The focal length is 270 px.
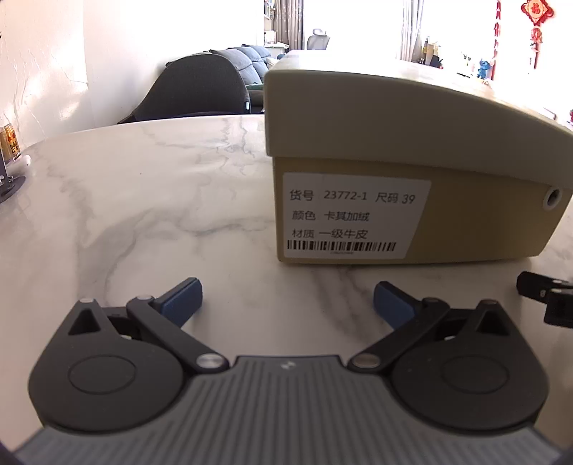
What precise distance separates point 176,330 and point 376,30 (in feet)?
15.925

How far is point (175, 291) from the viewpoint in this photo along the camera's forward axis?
0.112 m

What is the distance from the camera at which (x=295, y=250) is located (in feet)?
0.515

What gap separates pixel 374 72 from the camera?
0.320 feet

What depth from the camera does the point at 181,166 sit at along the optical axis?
0.279 meters

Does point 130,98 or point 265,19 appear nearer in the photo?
point 130,98

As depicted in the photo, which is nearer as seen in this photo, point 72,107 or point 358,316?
point 358,316

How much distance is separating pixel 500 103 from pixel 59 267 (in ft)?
1.030

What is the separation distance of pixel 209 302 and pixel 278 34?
466.9cm

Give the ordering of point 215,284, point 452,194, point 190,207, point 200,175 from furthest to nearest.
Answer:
point 200,175 > point 190,207 > point 215,284 > point 452,194

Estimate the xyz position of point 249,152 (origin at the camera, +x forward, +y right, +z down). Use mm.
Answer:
(306, -45, -82)

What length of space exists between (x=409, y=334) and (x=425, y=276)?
10.9cm

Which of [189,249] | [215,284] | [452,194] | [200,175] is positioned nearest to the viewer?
[452,194]

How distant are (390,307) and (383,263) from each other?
5.1 centimetres

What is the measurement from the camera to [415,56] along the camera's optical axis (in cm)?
365.0

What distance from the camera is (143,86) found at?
927 mm

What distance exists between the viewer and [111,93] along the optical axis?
2.404 ft

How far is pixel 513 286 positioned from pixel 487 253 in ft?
0.122

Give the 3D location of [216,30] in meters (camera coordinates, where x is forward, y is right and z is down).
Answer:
(1.636, -0.556, -1.494)

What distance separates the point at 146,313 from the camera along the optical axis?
79 millimetres

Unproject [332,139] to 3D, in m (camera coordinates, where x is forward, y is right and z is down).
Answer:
(0.111, 0.019, -0.036)

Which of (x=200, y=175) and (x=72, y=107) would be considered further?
(x=72, y=107)

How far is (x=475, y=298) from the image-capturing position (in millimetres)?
143
